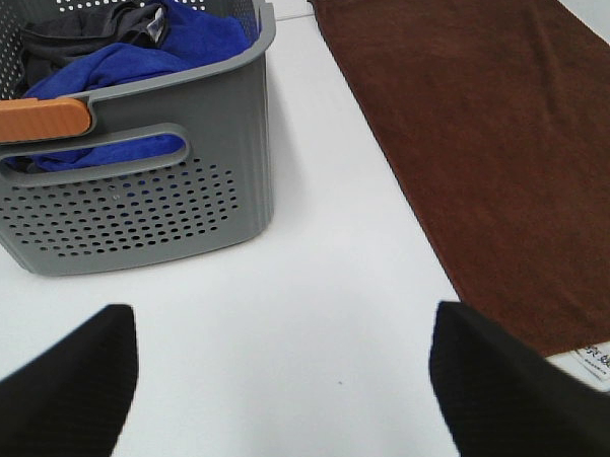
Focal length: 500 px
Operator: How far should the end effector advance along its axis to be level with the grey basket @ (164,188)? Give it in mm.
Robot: 244 mm
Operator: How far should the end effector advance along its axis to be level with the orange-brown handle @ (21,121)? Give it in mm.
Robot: 185 mm
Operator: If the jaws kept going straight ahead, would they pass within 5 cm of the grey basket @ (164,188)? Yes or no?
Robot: no
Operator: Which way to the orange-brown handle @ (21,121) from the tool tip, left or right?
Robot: left
